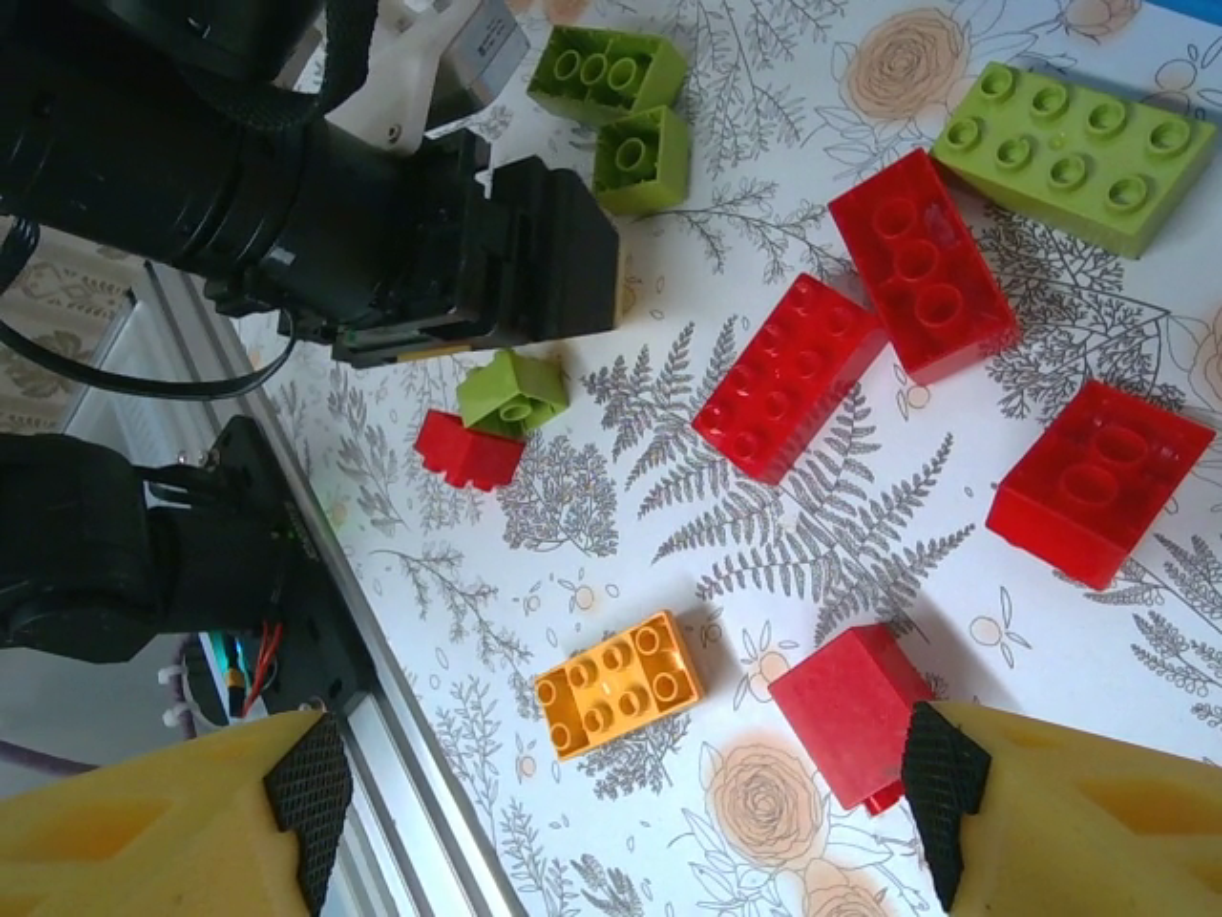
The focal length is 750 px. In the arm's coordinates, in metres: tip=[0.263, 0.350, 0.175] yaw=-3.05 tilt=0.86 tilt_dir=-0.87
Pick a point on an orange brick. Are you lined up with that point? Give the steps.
Orange brick: pixel (615, 684)
Spot straight below the gripper: (887, 680)
Gap right in the picture ≈ -0.096 m
Gap up in the picture ≈ -0.003 m
Picture right, in the arm's axes = (cos(yaw), sin(yaw)) = (cos(-3.05), sin(-3.05)) = (-0.996, -0.091)
Picture up, in the arm's axes = (-sin(yaw), cos(yaw)) = (0.091, -0.996)
Move = gap right · picture right + gap up · picture up = -0.096 · (-0.996, -0.091) + (-0.003) · (0.091, -0.996) = (0.095, 0.012) m
Goal = tip + move = (0.263, 0.350) + (0.095, 0.012) = (0.358, 0.362) m
Distance to move = √(0.095² + 0.012²) = 0.096 m
Lined up (within 0.02 m)? 0.096 ≥ 0.02, so no
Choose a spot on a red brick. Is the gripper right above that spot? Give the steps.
Red brick: pixel (858, 709)
Spot straight below the gripper: (887, 680)
Gap right in the picture ≈ -0.009 m
Gap up in the picture ≈ -0.007 m
Picture right, in the arm's axes = (cos(yaw), sin(yaw)) = (cos(-3.05), sin(-3.05)) = (-0.996, -0.091)
Picture up, in the arm's axes = (-sin(yaw), cos(yaw)) = (0.091, -0.996)
Move = gap right · picture right + gap up · picture up = -0.009 · (-0.996, -0.091) + (-0.007) · (0.091, -0.996) = (0.008, 0.008) m
Goal = tip + move = (0.263, 0.350) + (0.008, 0.008) = (0.271, 0.358) m
Distance to move = √(0.008² + 0.008²) = 0.011 m
Lined up (within 0.02 m)? 0.011 < 0.02, so yes
